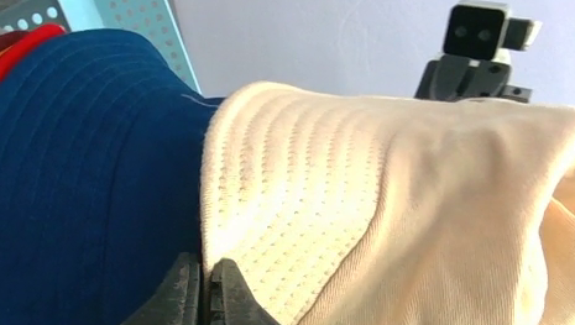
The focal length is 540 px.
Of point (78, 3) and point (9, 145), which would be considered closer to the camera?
point (9, 145)

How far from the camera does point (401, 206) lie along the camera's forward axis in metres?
0.165

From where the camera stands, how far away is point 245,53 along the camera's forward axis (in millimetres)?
856

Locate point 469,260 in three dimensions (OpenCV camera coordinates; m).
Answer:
(0.052, 0.029, 0.164)

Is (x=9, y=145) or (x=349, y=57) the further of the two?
(x=349, y=57)

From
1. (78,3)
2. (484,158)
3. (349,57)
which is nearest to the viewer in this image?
(484,158)

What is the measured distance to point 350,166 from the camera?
16.3 centimetres

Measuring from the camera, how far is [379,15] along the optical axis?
0.813 m

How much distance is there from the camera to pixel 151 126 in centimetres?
17.6

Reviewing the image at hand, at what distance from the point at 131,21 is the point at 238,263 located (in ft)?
1.679

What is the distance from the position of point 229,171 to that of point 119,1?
49.5cm

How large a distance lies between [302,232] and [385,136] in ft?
0.143

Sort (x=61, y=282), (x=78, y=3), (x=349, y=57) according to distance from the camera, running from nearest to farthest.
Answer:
1. (x=61, y=282)
2. (x=78, y=3)
3. (x=349, y=57)

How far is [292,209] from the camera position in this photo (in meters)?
0.153

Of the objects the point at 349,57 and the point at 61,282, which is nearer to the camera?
the point at 61,282

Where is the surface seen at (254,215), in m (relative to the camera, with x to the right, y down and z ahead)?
(-0.010, 0.015, 0.147)

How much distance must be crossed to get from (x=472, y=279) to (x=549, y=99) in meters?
0.702

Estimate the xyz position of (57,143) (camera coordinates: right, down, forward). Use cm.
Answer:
(-7.8, -0.7, 17.3)

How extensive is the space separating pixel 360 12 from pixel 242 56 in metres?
0.186

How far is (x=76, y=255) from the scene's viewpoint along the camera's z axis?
15.5 centimetres

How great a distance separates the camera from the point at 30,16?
1.341 ft

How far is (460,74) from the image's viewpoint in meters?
0.434

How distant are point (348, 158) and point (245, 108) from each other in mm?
34
